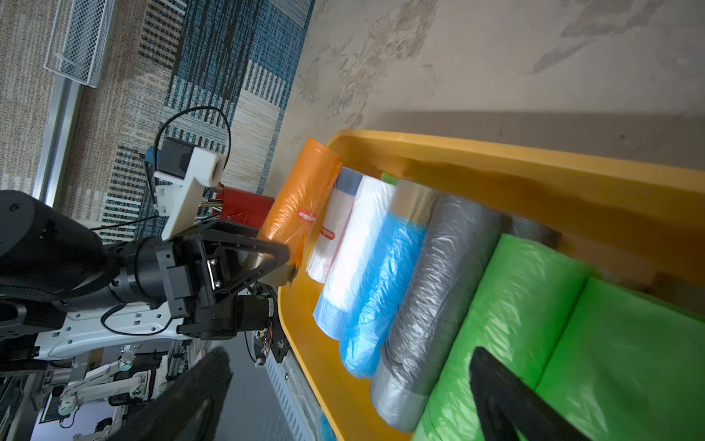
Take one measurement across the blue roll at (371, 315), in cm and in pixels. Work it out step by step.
Actual span ~ 12.5 cm
Opposite edges: (350, 372), (408, 219)
Apparent span = sqrt((408 - 350)**2 + (372 - 219)**2) = 164 px
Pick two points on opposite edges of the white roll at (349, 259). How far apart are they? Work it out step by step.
Actual span ~ 14.4 cm
Opposite edges: (323, 331), (380, 180)
Apparent span = sqrt((380 - 323)**2 + (331 - 180)**2) = 161 px
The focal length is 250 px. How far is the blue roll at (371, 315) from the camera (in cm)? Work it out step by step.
Depth = focal length * actual span / apparent span = 250 * 12.5 / 164 = 19.1 cm
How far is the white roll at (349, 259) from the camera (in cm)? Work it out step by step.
Depth = focal length * actual span / apparent span = 250 * 14.4 / 161 = 22.4 cm
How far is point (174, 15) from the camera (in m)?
0.54
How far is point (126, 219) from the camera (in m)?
0.60
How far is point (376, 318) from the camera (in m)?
0.20
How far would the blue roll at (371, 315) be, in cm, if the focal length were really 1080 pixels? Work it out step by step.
Depth = focal length * actual span / apparent span = 1080 * 12.5 / 164 = 82.3 cm
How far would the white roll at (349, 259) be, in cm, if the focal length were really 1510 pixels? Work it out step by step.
Depth = focal length * actual span / apparent span = 1510 * 14.4 / 161 = 135.1 cm
